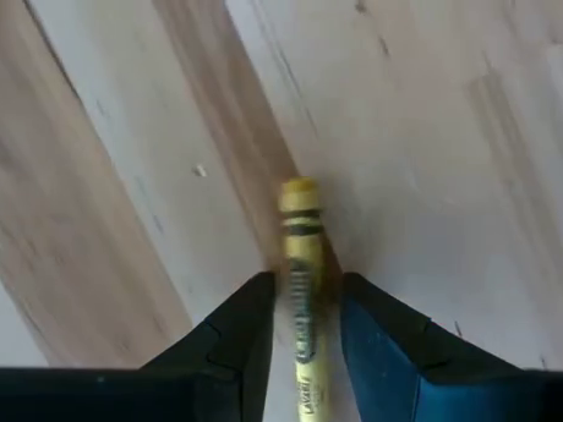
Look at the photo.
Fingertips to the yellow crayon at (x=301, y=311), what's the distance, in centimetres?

Approximately 1.0 centimeters

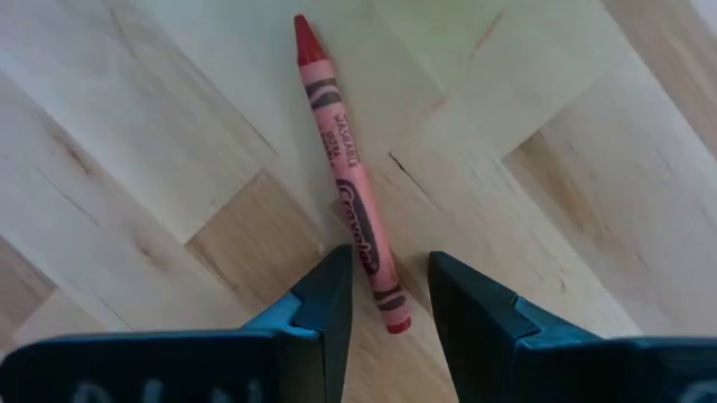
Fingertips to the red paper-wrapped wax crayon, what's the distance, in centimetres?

Approximately 2.9 centimeters

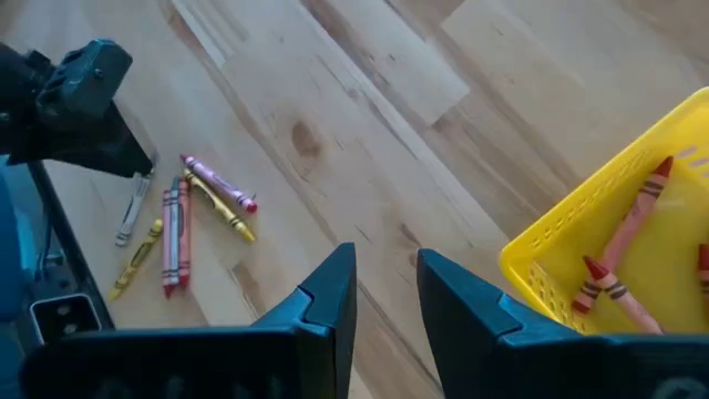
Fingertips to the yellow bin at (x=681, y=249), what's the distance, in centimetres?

Approximately 17.0 centimeters

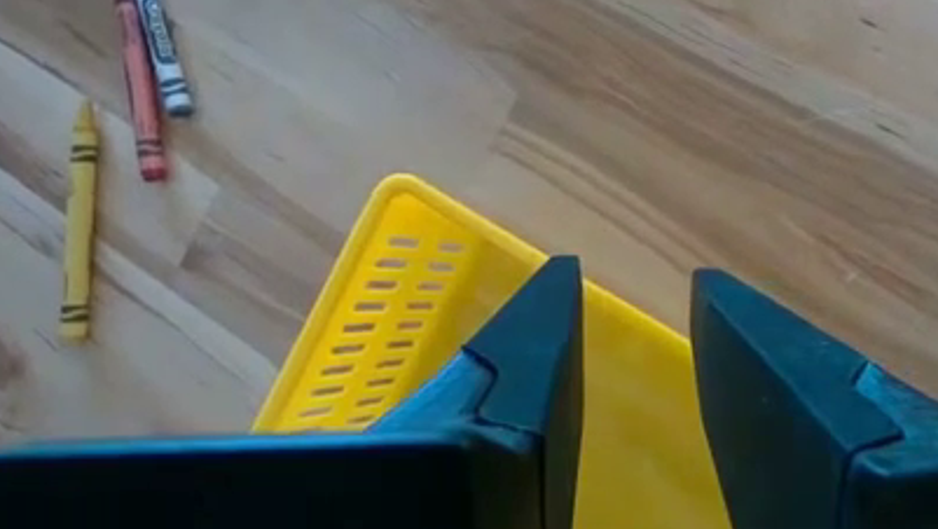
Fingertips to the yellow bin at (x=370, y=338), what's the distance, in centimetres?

Approximately 14.4 centimeters

